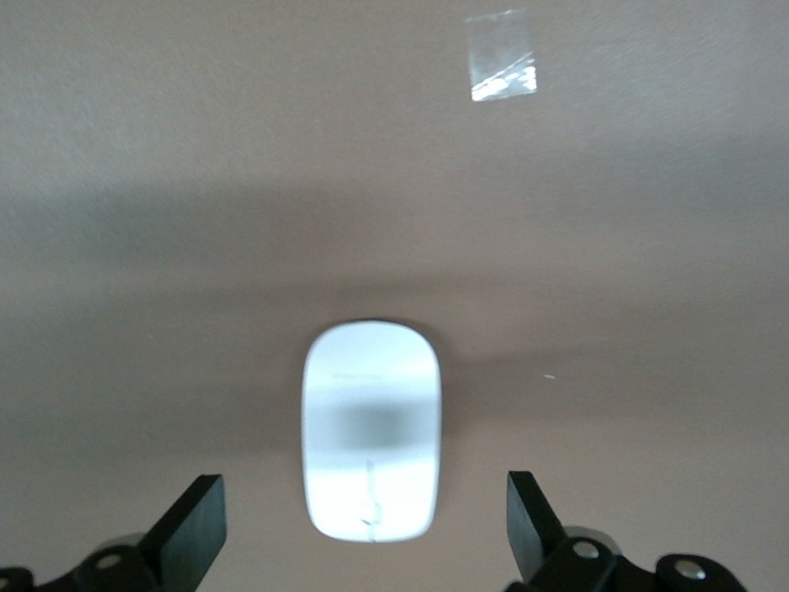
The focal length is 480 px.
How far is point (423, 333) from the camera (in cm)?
21.2
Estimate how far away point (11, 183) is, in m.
0.188
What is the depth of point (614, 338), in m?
0.215
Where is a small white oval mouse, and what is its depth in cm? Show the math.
Pixel: (371, 394)
Edges: (302, 431), (439, 431)
Span in the image = 439 − 302 = 137 px
Actual span ≈ 6.0 cm
Depth = focal length × actual span / span in the image = 480 × 6.0 / 137 = 21.0 cm
